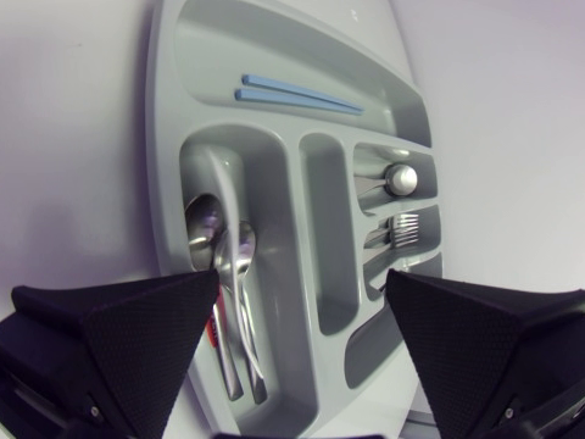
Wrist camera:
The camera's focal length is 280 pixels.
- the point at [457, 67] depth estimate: 456 millimetres.
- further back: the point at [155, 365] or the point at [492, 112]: The point at [492, 112].
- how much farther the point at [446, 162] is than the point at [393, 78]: 269 millimetres.
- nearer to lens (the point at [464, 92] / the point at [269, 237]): The point at [269, 237].
